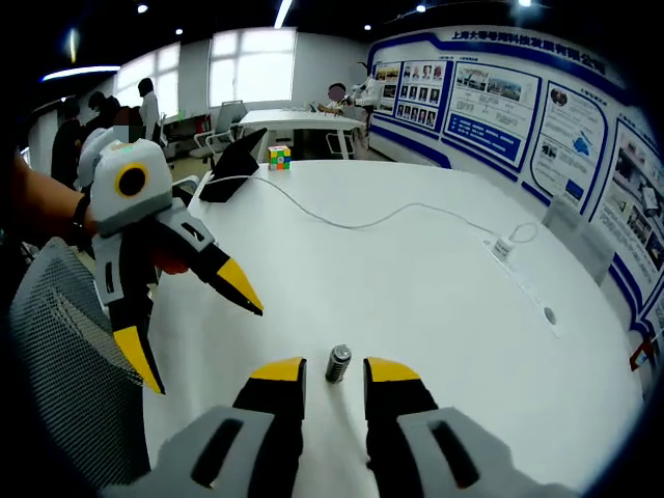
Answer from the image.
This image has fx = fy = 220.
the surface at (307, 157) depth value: 227.5 centimetres.
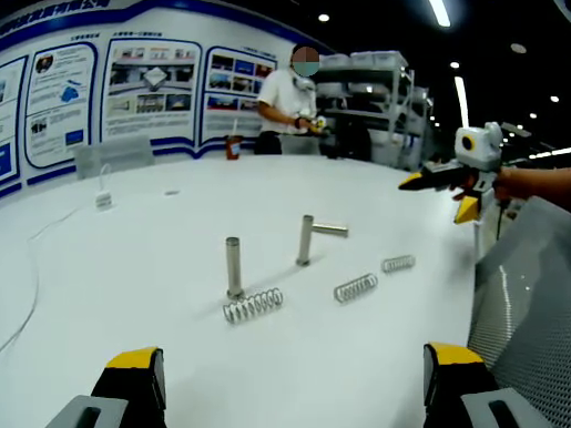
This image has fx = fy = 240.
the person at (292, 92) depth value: 154.1 centimetres.
